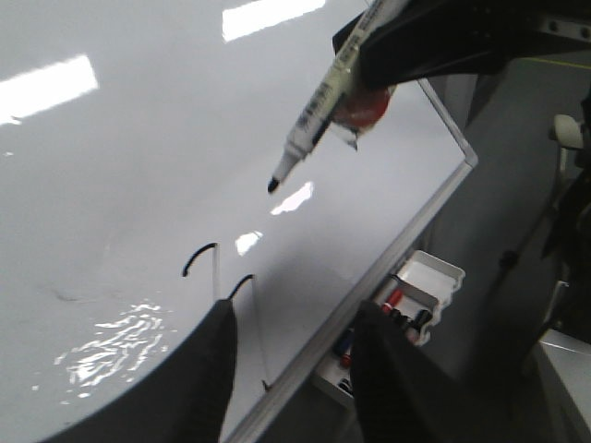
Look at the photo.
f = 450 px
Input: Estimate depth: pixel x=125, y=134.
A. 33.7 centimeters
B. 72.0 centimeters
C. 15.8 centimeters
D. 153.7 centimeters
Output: A. 33.7 centimeters
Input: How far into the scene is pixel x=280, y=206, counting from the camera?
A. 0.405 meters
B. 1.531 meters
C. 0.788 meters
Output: A. 0.405 meters
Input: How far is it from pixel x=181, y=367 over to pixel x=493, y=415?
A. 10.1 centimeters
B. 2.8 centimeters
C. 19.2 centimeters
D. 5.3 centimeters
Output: D. 5.3 centimeters
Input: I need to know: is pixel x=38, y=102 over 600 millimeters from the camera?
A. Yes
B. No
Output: B. No
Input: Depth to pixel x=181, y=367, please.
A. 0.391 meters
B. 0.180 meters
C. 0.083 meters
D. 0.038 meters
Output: C. 0.083 meters
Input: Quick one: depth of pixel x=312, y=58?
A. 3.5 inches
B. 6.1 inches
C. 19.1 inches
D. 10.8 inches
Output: C. 19.1 inches
